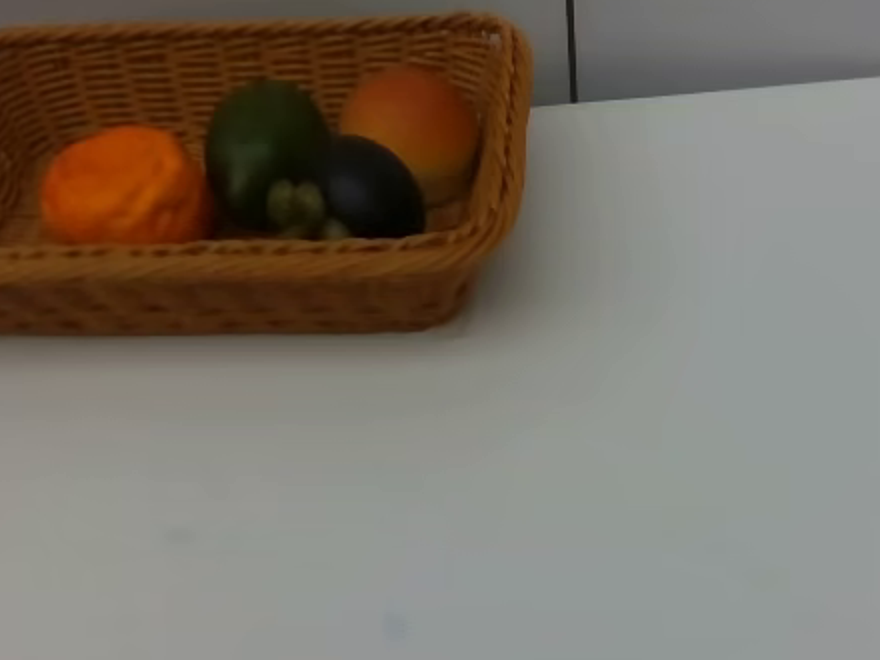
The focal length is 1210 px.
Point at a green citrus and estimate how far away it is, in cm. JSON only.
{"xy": [263, 137], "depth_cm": 55.8}
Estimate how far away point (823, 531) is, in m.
0.462
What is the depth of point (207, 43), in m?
0.621
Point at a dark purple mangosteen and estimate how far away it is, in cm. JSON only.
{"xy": [359, 187], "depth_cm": 51.9}
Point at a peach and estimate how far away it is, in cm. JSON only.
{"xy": [409, 125], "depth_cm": 57.2}
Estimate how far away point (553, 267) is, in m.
0.575
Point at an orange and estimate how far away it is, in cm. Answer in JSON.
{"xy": [121, 183], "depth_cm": 53.7}
